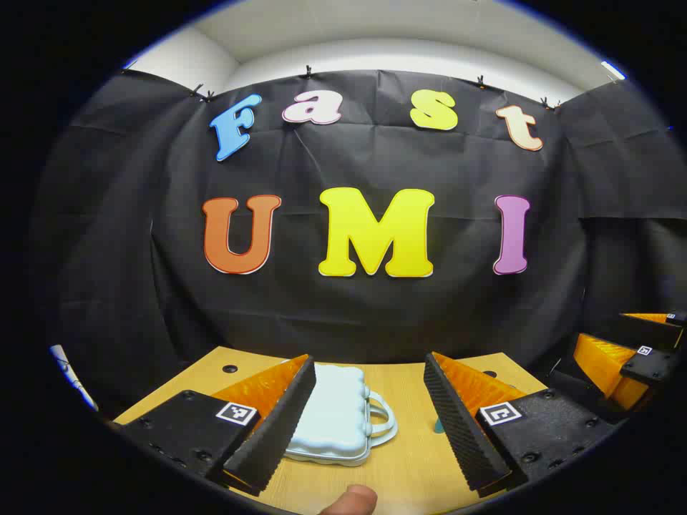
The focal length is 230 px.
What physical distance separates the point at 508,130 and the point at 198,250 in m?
1.267

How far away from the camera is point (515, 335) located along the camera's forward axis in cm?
60.3

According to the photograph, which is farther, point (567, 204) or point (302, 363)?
point (567, 204)

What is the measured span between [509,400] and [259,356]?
810 mm

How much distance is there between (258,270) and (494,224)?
761 mm

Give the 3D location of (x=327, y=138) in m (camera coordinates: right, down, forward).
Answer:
(-0.066, -0.440, 0.655)

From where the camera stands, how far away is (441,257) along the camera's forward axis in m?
0.619

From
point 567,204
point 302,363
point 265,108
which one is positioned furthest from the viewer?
point 265,108

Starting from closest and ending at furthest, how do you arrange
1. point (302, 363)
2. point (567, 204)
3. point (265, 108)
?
point (302, 363)
point (567, 204)
point (265, 108)

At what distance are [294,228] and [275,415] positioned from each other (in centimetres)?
63.4

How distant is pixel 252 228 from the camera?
2.245 ft

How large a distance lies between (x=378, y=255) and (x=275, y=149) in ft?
1.743

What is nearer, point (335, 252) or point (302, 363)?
point (302, 363)

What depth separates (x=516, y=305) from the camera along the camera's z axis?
1.976 ft

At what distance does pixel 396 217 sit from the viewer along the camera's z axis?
0.626m

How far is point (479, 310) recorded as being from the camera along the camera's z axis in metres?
0.621

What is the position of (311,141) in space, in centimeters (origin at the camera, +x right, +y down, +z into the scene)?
(-11.7, -42.8, 66.2)

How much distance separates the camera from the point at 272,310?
0.685 meters

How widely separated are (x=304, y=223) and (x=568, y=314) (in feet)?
3.233

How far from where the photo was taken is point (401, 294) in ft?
2.088

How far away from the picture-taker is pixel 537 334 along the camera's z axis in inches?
22.21

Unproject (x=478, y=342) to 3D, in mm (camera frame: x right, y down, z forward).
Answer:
(450, 332, 631)
